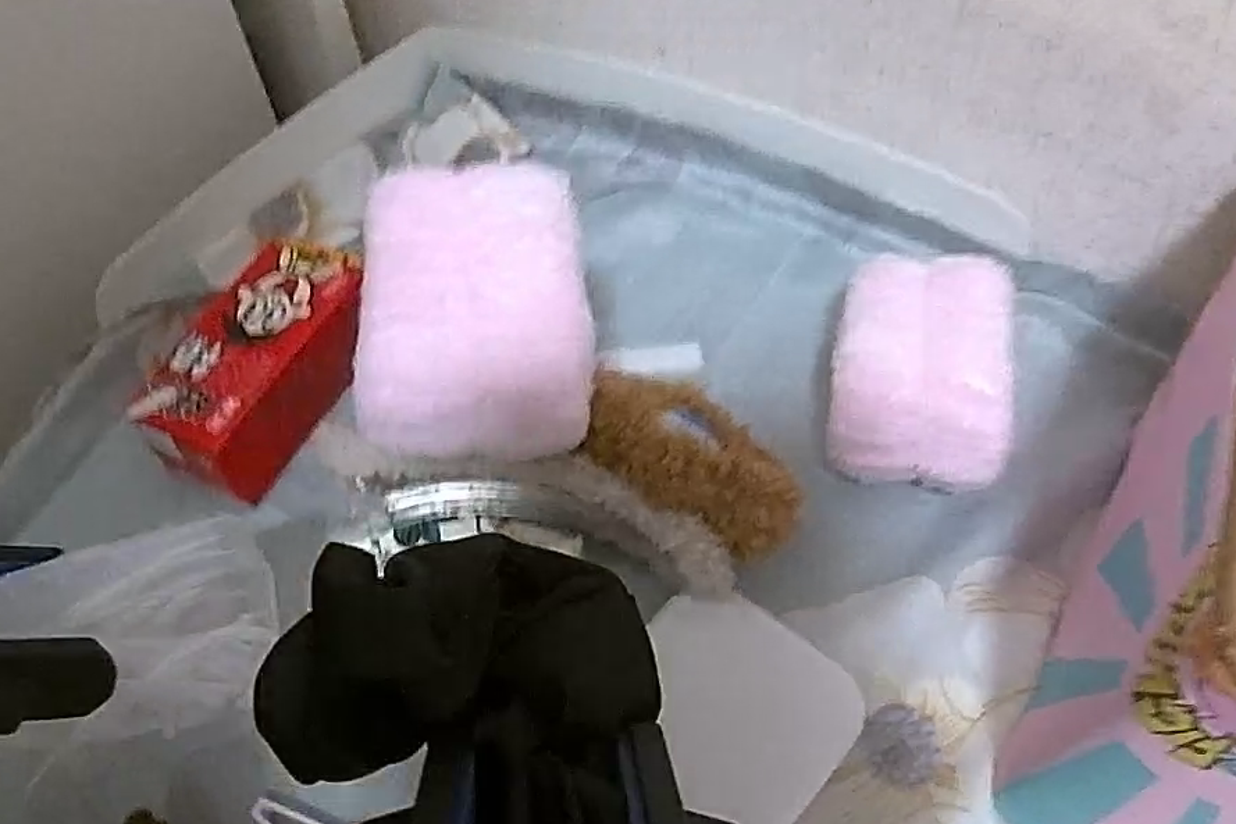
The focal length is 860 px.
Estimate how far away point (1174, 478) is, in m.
0.161
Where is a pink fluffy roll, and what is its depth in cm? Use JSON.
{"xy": [474, 348], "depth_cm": 16.7}
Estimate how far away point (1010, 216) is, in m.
0.246
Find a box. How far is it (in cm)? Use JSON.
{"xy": [259, 366], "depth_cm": 25.3}
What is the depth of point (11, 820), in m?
0.219
